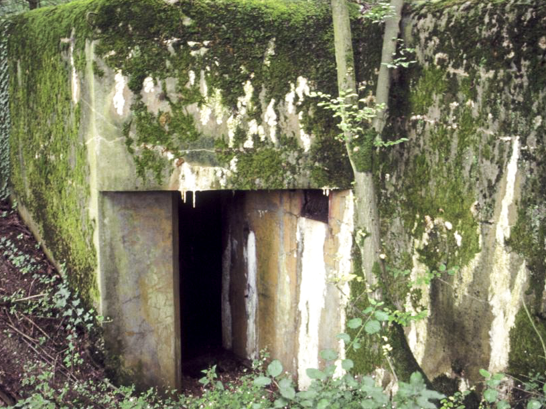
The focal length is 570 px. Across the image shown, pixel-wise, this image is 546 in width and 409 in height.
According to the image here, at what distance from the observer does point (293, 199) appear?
210 inches

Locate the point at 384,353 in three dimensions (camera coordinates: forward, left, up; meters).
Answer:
(4.24, -0.82, -1.10)

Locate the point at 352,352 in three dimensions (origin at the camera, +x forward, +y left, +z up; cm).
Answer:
(471, -65, -121)

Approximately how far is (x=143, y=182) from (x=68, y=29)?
147 centimetres

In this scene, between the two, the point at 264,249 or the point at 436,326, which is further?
the point at 264,249

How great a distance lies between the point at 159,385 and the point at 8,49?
3.95 m

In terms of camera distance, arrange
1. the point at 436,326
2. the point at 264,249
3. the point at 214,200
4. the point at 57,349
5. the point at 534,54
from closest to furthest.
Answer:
the point at 534,54 < the point at 436,326 < the point at 57,349 < the point at 264,249 < the point at 214,200

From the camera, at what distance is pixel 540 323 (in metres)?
3.54

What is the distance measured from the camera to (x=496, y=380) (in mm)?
3230

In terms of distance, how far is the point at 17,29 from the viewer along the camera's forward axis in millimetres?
6055

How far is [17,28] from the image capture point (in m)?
6.05

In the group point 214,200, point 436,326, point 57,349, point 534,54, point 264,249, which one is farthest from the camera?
point 214,200

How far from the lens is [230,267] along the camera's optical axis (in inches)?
265

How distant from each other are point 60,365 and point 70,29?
277 cm

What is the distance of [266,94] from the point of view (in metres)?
4.44

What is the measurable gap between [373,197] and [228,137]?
3.97 ft

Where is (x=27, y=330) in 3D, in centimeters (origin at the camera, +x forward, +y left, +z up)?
(494, 210, -108)

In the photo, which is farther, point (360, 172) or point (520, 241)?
point (360, 172)

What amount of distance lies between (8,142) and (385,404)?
16.7 feet

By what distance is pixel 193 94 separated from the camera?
4.37 metres

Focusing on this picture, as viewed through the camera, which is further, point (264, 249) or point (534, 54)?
point (264, 249)

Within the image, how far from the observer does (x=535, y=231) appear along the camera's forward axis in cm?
350

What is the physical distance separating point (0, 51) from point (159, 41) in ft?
10.2
